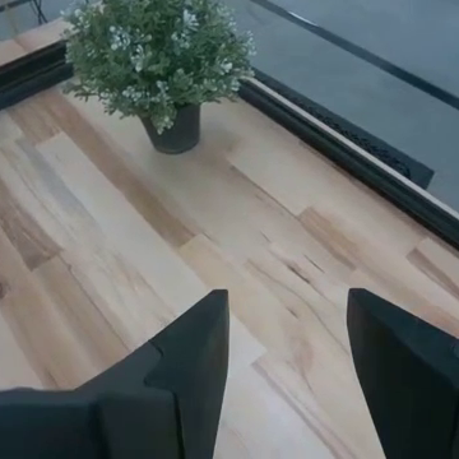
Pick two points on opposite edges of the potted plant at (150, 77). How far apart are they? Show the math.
Actual size ≈ 17.4 cm
Endpoints: (78, 77), (247, 77)
Size in pixels = 247 - 78 = 169 px
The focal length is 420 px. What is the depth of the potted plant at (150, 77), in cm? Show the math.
Depth = focal length × actual size / size in pixels = 420 × 17.4 / 169 = 43.2 cm
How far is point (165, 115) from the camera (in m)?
0.414
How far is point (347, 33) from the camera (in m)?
2.257
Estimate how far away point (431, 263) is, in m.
0.436
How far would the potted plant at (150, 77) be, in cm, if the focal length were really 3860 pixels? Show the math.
Depth = focal length × actual size / size in pixels = 3860 × 17.4 / 169 = 397.4 cm
